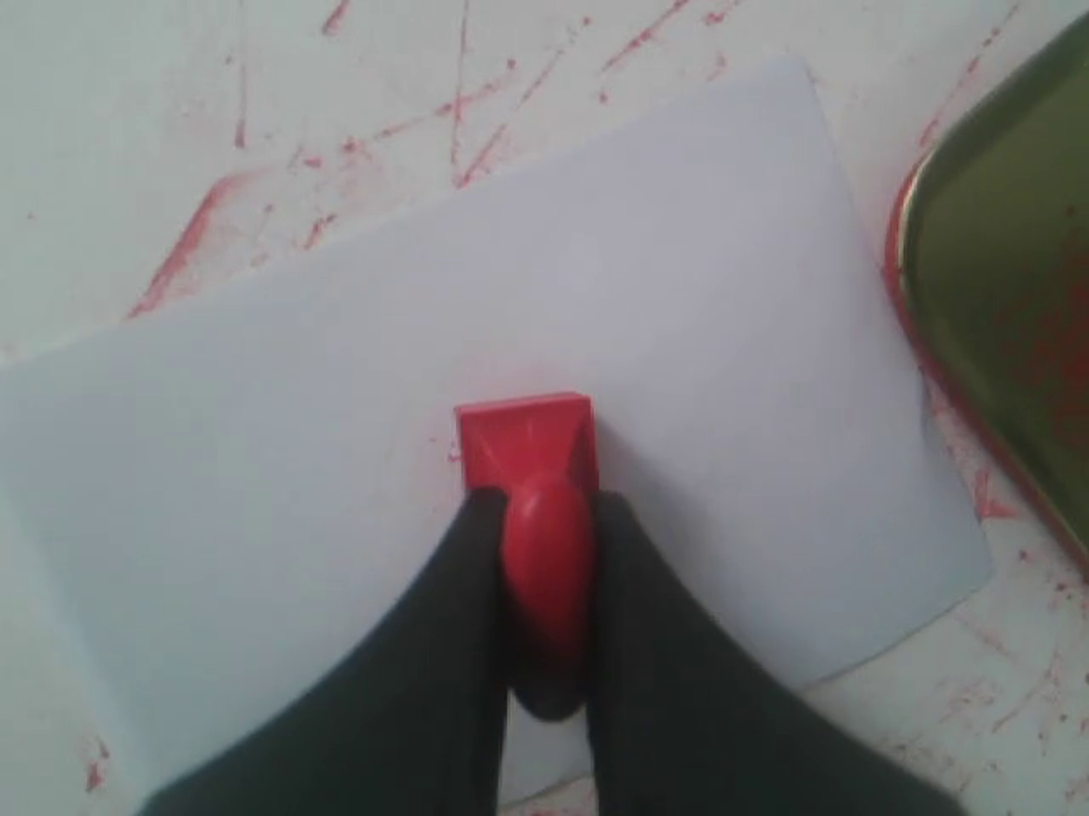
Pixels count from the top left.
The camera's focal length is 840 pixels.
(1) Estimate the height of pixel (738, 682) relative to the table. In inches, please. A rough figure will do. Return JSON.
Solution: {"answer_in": 3}
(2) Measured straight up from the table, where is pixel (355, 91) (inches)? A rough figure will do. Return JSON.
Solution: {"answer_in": 0}
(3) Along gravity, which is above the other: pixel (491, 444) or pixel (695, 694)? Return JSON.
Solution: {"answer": "pixel (695, 694)"}
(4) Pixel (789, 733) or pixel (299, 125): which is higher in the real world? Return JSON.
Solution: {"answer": "pixel (789, 733)"}
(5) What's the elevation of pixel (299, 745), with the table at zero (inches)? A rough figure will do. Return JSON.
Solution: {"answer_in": 3}
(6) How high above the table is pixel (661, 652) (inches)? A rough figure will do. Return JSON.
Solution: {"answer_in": 3}
